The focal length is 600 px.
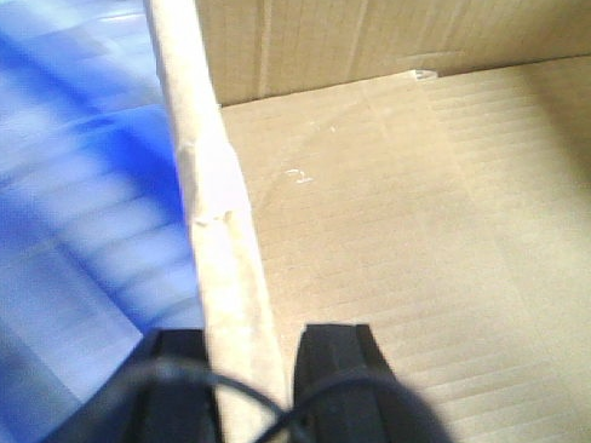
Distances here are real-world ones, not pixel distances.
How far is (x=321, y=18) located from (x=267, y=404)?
0.260 m

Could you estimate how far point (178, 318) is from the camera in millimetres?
346

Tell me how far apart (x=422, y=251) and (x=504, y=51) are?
15.2 cm

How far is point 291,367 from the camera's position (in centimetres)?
27.8

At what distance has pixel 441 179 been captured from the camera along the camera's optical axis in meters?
0.352

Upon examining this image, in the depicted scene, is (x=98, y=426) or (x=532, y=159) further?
(x=532, y=159)

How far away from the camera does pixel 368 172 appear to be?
34.9cm

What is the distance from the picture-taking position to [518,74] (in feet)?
1.299

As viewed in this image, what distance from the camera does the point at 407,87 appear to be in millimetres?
376

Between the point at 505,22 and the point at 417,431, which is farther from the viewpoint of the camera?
the point at 505,22

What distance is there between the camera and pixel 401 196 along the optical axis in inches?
13.51

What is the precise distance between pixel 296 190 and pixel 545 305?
5.65 inches

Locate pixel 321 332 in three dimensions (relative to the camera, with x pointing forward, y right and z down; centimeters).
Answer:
(10.7, 0.5, 2.0)

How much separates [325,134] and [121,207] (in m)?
0.144

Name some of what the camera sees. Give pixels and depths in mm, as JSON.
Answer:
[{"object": "carton", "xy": [419, 234], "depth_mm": 334}]

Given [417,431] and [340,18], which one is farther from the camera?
[340,18]

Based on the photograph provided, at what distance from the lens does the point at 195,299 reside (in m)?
0.345

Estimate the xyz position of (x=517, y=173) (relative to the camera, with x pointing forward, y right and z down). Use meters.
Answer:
(0.359, 0.129, -0.028)
